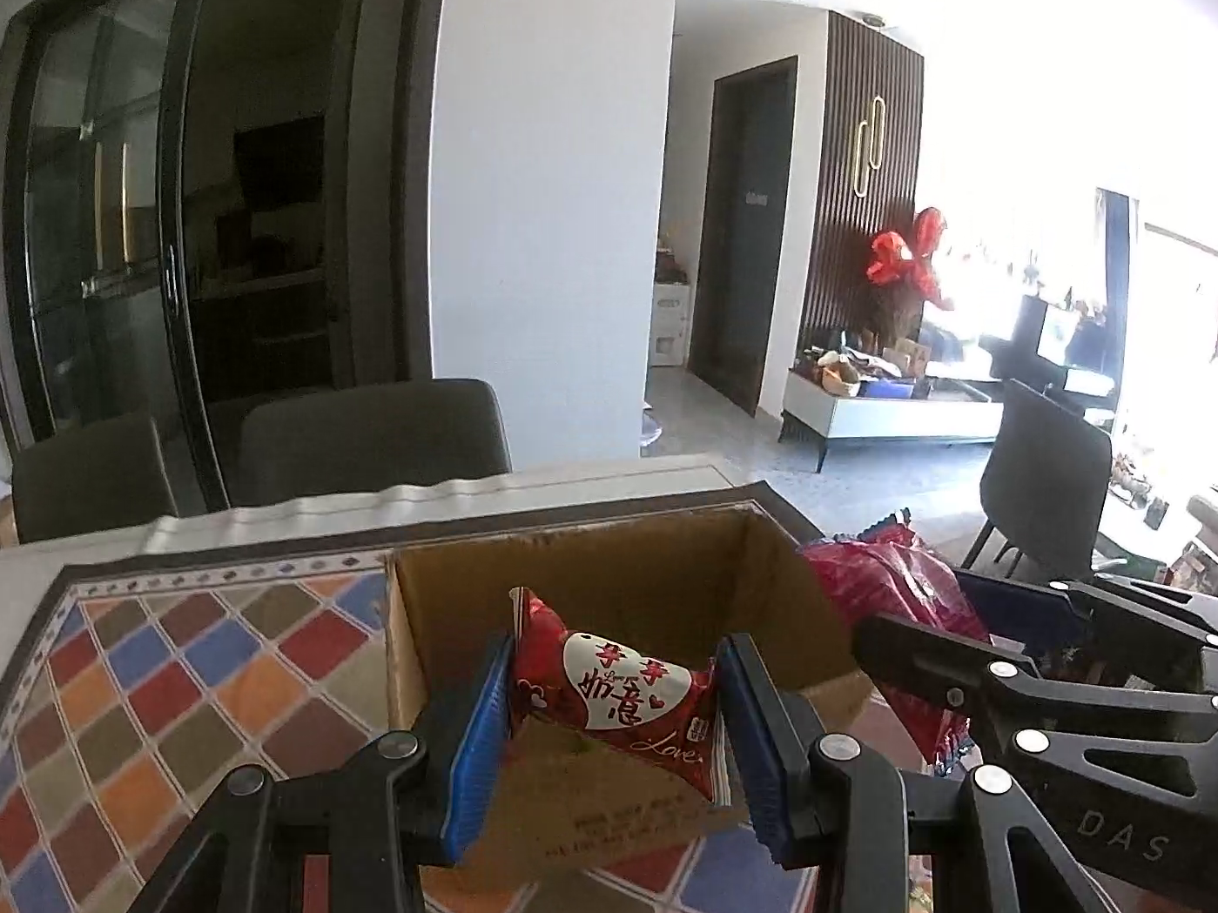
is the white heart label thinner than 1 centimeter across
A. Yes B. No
B
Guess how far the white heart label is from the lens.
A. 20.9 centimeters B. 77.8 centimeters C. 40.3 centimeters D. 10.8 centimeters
D
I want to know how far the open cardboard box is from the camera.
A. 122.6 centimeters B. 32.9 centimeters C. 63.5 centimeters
B
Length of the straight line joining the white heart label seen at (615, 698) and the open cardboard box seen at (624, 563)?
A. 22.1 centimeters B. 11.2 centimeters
A
